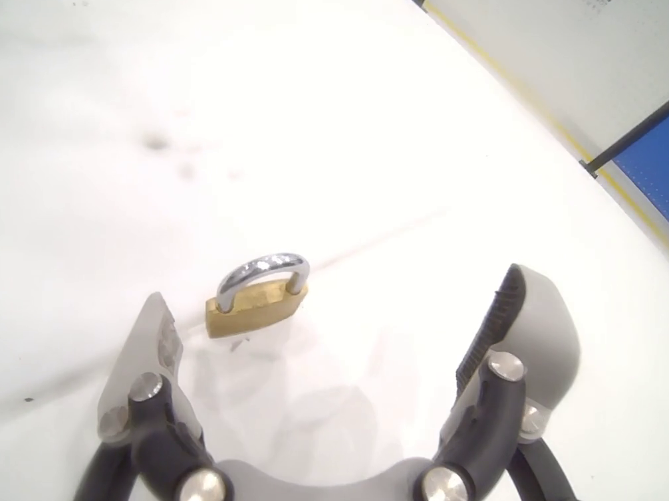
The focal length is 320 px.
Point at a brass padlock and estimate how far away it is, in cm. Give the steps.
Position in the image: (256, 303)
Endpoints: (206, 312), (308, 276)
Size in pixels = sqrt((308 - 206)^2 + (312 - 276)^2) = 108 px
Real size: about 4.5 cm
Depth = focal length * real size / size in pixels = 320 * 4.5 / 108 = 13.3 cm
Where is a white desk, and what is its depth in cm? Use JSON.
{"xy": [80, 72], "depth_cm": 19.9}
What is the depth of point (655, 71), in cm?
132.8
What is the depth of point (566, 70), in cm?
159.5
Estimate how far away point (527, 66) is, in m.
1.723
